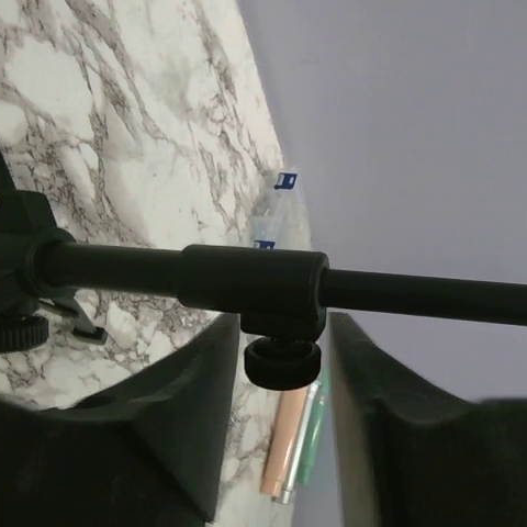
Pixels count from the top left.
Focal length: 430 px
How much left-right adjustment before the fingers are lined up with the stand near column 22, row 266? left 7.3 centimetres
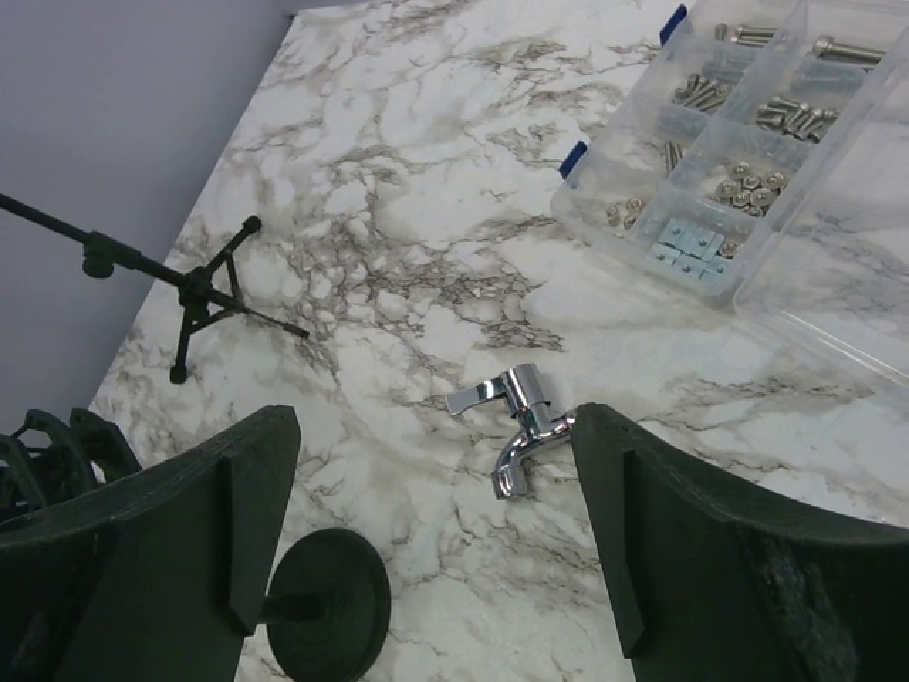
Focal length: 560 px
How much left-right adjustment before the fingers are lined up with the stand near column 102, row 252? left 28.1 centimetres
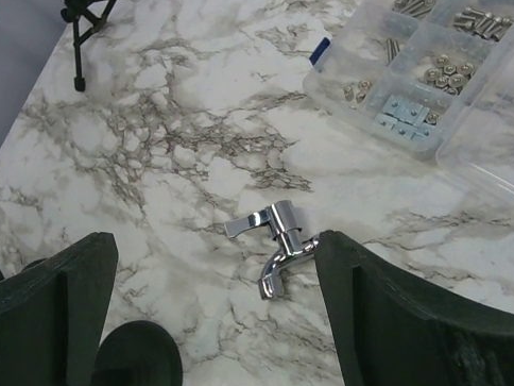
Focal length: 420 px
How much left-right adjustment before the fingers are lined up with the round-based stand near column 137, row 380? left 8.6 centimetres
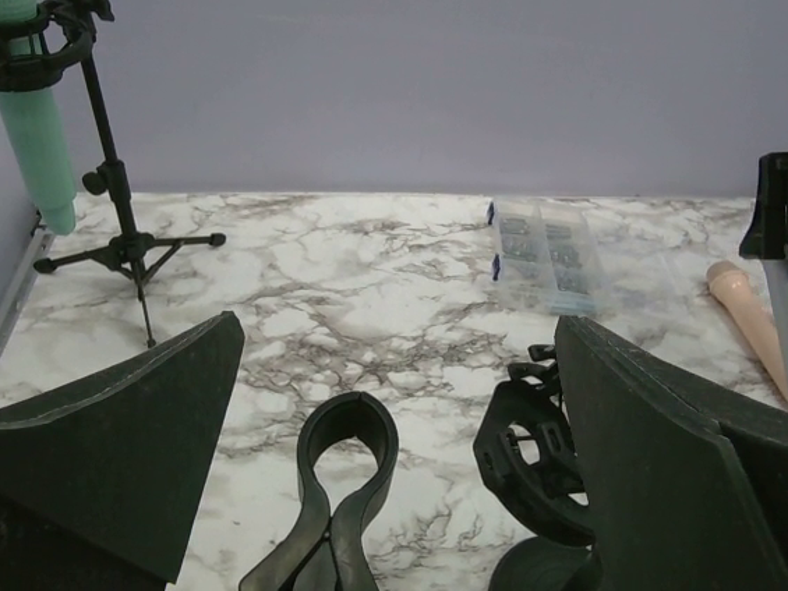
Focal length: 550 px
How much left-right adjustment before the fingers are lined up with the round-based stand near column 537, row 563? right 9.5 centimetres
